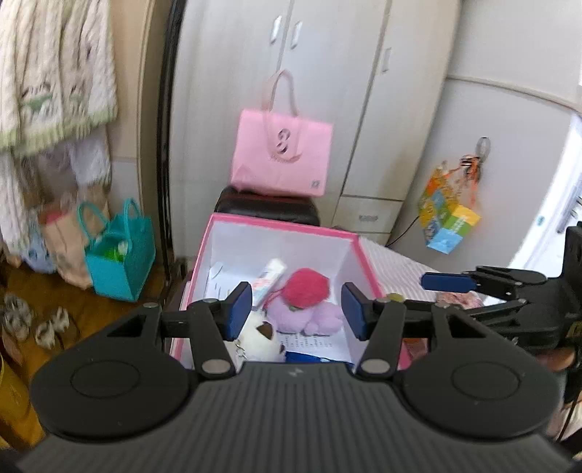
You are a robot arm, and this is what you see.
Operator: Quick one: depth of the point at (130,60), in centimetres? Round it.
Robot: 75 centimetres.
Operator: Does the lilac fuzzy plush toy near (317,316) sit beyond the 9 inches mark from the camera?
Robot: Yes.
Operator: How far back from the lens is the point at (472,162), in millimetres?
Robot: 762 millimetres.
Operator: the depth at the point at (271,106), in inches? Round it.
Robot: 35 inches.
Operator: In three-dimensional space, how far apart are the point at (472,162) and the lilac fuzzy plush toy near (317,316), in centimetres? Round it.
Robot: 79 centimetres.
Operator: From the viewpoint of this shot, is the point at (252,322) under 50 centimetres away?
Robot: Yes.
